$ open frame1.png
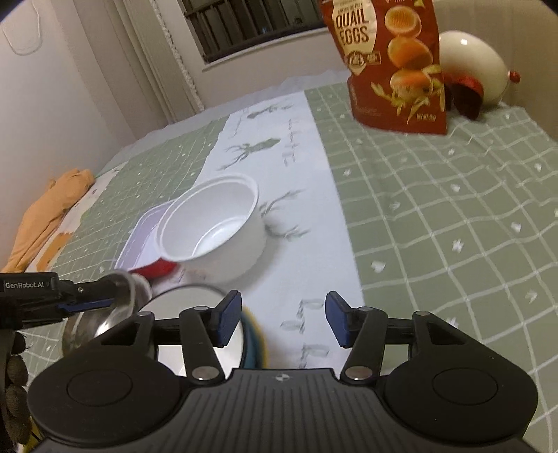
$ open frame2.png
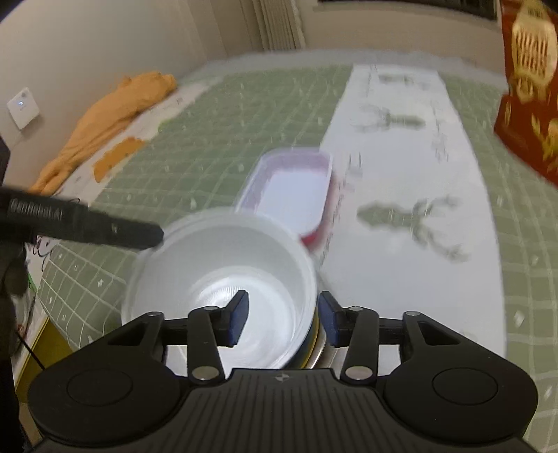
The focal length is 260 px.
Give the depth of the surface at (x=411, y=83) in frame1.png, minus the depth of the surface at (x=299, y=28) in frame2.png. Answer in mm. -1183 mm
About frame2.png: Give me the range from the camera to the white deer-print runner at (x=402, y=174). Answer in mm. 377 mm
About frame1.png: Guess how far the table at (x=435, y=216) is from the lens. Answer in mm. 286 mm
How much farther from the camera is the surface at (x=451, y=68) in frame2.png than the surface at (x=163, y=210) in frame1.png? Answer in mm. 201 mm
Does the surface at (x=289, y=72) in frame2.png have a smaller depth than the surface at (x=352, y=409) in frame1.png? No
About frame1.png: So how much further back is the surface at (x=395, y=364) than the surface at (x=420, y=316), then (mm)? 93 mm
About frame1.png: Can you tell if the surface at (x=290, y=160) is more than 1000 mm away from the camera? No
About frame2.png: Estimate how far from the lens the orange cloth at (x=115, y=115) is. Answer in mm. 837 mm
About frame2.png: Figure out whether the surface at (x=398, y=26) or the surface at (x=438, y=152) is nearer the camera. The surface at (x=438, y=152)
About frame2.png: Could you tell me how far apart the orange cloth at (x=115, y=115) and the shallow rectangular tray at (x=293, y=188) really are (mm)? 934 mm
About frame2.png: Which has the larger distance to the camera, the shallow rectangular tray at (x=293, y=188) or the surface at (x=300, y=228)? The shallow rectangular tray at (x=293, y=188)
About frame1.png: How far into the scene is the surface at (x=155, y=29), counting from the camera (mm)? 1459 mm
